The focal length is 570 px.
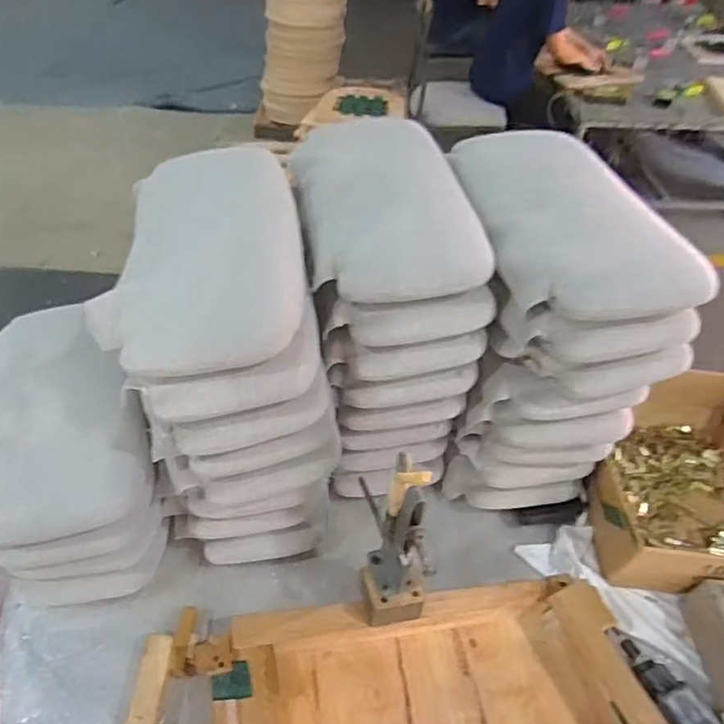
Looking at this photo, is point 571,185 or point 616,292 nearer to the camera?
point 616,292

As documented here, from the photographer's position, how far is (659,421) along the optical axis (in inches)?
47.52

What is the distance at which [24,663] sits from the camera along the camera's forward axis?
0.686 metres

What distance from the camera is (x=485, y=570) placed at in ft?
2.940

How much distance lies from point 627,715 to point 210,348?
647 millimetres

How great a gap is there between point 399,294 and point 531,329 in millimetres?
167

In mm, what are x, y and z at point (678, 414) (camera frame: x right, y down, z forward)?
(589, 110, 1183)

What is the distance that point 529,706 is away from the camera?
71.6 centimetres

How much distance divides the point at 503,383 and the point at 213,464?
1.344 ft

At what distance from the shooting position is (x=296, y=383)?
632 millimetres

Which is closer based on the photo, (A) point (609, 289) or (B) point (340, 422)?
(A) point (609, 289)

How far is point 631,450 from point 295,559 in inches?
24.82

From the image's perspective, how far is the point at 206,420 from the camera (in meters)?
0.621

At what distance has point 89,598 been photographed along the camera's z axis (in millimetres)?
744

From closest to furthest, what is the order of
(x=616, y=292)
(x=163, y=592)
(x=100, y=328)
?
1. (x=100, y=328)
2. (x=616, y=292)
3. (x=163, y=592)

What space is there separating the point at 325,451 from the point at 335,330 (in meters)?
0.156

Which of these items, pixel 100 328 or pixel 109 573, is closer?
pixel 100 328

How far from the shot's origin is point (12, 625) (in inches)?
28.88

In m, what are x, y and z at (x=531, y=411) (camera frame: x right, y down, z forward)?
(0.223, 0.072, 0.810)

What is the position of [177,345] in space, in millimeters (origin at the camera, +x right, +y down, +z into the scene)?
(-198, -17, 603)

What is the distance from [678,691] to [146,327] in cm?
78.5

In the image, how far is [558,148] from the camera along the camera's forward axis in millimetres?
957

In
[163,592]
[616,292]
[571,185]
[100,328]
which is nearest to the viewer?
[100,328]
